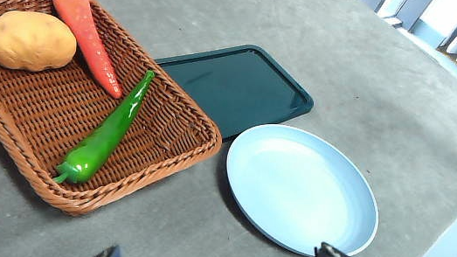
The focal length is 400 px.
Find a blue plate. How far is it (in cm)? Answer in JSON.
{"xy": [301, 187], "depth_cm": 50.8}
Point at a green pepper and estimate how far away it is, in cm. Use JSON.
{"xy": [105, 133], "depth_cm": 39.9}
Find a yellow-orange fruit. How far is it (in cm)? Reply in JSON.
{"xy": [30, 41], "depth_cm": 42.0}
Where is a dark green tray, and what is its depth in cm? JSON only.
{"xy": [234, 84], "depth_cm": 59.6}
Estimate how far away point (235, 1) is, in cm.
78.1
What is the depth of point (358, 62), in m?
0.793
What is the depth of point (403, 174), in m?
0.605
